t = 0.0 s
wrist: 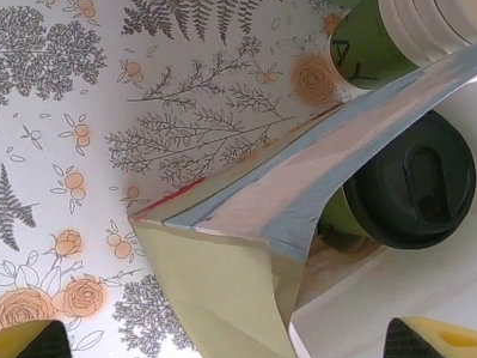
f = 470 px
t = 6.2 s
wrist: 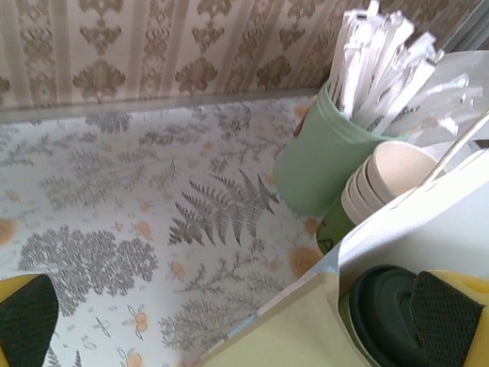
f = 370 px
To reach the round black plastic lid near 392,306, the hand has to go right.
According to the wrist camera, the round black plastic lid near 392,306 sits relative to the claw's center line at 155 mm down.
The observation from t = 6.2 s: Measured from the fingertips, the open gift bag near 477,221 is 269 mm away.
